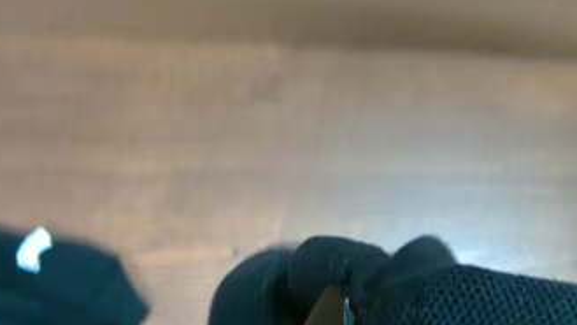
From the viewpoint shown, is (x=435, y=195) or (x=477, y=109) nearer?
(x=435, y=195)

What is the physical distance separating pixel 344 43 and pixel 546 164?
274 mm

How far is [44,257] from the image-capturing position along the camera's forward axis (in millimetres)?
573

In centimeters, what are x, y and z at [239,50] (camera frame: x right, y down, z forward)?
(-5.7, -13.5, 68.9)

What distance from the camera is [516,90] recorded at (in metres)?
0.651

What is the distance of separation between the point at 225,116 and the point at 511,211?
330mm

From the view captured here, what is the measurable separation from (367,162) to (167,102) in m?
0.234

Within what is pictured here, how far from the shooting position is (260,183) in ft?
2.022

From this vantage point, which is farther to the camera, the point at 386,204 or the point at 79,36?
the point at 79,36

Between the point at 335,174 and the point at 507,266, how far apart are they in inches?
7.94

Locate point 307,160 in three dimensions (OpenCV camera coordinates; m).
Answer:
(0.023, -0.003, 0.626)

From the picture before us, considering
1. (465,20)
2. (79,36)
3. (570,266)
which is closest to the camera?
(570,266)

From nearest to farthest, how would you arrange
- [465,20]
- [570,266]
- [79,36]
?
[570,266]
[465,20]
[79,36]

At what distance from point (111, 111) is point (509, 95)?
0.457 m

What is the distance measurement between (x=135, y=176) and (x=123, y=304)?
13.8cm

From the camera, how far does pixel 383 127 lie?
638 millimetres

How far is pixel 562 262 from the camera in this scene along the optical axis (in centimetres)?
56.5

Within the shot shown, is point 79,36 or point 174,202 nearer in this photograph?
point 174,202

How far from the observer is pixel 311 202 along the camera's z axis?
605 mm

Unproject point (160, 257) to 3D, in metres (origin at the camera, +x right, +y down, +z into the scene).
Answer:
(-0.122, 0.091, 0.589)

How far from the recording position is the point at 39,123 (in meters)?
0.658

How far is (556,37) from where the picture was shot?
0.625 metres

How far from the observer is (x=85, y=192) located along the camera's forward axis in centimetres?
62.2
